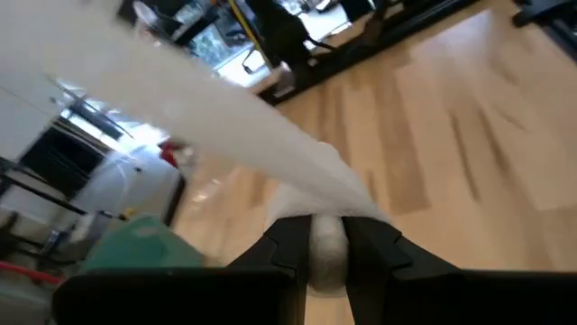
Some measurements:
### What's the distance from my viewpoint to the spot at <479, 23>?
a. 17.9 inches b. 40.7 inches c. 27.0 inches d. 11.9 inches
a.

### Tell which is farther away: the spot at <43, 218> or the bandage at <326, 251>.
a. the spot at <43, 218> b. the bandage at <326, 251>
a.

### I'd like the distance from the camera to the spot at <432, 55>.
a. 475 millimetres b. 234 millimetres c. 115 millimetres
a.

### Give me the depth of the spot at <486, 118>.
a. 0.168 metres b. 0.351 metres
b.

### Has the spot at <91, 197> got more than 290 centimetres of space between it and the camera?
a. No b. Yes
b.

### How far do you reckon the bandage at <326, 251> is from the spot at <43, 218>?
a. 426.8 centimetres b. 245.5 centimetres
a.

